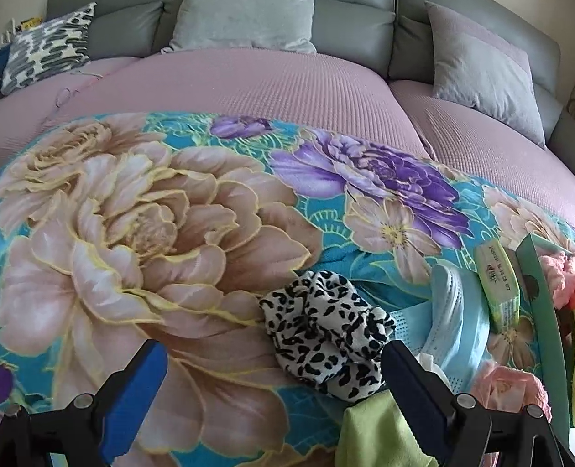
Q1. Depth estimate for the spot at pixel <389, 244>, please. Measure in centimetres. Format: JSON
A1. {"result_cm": 20.8}

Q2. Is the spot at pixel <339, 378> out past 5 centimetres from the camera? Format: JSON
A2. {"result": true}

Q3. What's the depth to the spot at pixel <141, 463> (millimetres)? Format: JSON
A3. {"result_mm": 93}

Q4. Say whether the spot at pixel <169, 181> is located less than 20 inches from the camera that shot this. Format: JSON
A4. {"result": true}

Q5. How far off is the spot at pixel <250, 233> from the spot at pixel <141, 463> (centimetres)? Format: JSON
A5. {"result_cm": 16.4}

